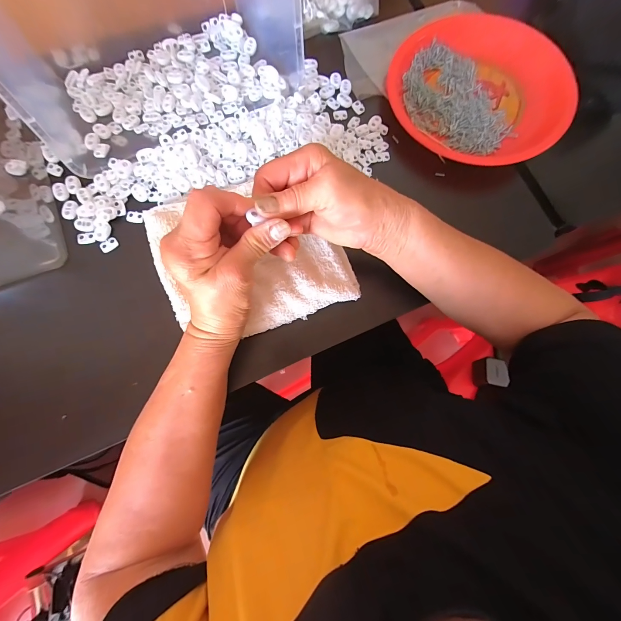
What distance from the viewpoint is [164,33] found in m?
0.390

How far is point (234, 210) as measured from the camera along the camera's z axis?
0.221 meters

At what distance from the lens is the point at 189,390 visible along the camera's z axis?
244mm

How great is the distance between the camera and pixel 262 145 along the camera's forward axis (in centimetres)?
35.8

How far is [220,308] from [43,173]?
12.07 inches

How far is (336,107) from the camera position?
38.7cm

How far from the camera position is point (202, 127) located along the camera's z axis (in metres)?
0.353

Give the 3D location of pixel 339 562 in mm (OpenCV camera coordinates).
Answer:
(17, 156, 180)

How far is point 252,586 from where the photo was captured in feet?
0.592

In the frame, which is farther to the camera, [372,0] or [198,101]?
[372,0]

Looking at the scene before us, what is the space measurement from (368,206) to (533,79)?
357mm

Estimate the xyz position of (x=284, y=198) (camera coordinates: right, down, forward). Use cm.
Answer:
(-2.1, -9.0, 23.3)

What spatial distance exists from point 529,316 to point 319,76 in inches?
15.40

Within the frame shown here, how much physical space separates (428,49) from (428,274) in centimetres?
34.7

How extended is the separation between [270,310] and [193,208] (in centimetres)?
13.2

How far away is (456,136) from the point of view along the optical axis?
1.233 feet

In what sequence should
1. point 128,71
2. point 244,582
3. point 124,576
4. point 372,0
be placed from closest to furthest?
point 244,582 < point 124,576 < point 128,71 < point 372,0

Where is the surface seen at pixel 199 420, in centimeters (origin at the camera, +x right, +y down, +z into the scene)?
(-9.6, 9.5, 24.8)

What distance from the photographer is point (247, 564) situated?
0.194 meters

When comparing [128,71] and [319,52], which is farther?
[319,52]

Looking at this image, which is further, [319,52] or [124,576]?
[319,52]

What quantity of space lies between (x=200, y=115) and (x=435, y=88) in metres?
0.311

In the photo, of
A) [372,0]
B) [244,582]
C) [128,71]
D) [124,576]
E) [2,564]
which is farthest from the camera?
[2,564]
